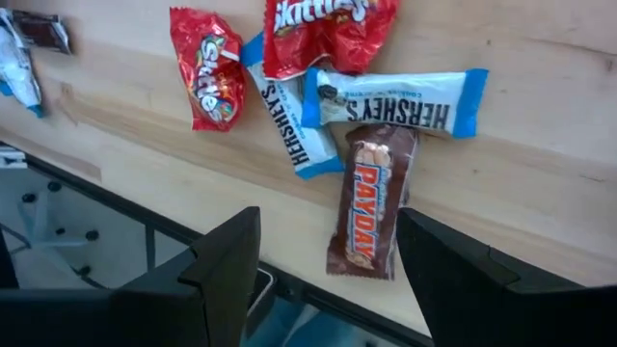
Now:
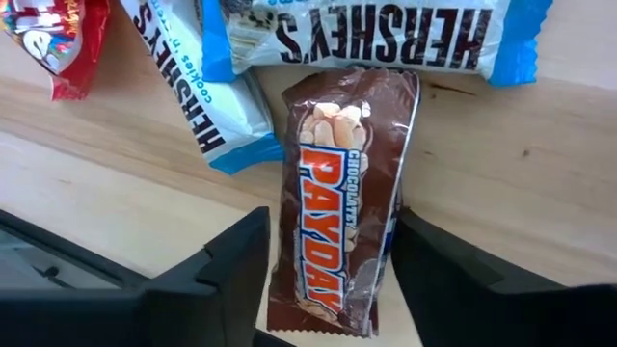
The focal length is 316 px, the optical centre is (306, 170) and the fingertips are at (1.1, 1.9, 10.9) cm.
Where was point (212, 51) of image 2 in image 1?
[308, 112]
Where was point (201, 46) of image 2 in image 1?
[302, 109]
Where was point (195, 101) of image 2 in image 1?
[294, 137]
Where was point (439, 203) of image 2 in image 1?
[428, 197]
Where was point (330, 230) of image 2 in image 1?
[369, 208]
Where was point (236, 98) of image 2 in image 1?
[318, 136]
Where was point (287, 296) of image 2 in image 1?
[339, 252]
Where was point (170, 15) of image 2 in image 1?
[286, 93]
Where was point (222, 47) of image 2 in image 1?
[315, 111]
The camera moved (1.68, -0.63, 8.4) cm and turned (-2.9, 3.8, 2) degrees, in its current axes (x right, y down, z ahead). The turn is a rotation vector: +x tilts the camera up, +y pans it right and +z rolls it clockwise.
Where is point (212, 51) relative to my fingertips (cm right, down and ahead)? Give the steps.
In image 1: (308, 112)
Lens distortion: small
With the camera's turn undone = (308, 112) rotated by (2.9, -3.8, -2) degrees = (285, 95)
Parallax in x = 285 - 212 = 73 px
Pixels from centre = 285 - 306 = -21 px
Depth = (focal length * move right - pixels from centre * move ahead) / parallax = (316 * 1.68 - (-21) * 8.4) / 73 = (530.88 - (-176.4)) / 73 = 707.28 / 73 = 9.7 cm
Right of the camera = (x - centre x) * depth / focal length = (212 - 306) * 9.7 / 316 = -2.9 cm
Down from the camera = (y - centre y) * depth / focal length = (51 - 170) * 9.7 / 316 = -3.7 cm
From the fingertips = (right, down, depth) - fingertips = (-2.9, -3.7, 9.7) - (1.1, 1.9, 10.9) = (-4.0, -5.6, -1.2) cm
Would closing now pinch that exact spot? no
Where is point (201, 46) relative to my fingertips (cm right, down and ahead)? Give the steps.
In image 1: (302, 109)
Lens distortion: small
With the camera's turn undone = (302, 109) rotated by (2.9, -3.8, -2) degrees = (278, 93)
Parallax in x = 278 - 201 = 77 px
Pixels from centre = 278 - 306 = -28 px
Depth = (focal length * move right - pixels from centre * move ahead) / parallax = (316 * 1.68 - (-28) * 8.4) / 77 = (530.88 - (-235.2)) / 77 = 766.08 / 77 = 9.9 cm
Right of the camera = (x - centre x) * depth / focal length = (201 - 306) * 9.9 / 316 = -3.3 cm
Down from the camera = (y - centre y) * depth / focal length = (46 - 170) * 9.9 / 316 = -3.9 cm
From the fingertips = (right, down, depth) - fingertips = (-3.3, -3.9, 9.9) - (1.1, 1.9, 10.9) = (-4.4, -5.8, -1.0) cm
Would closing now pinch that exact spot? no
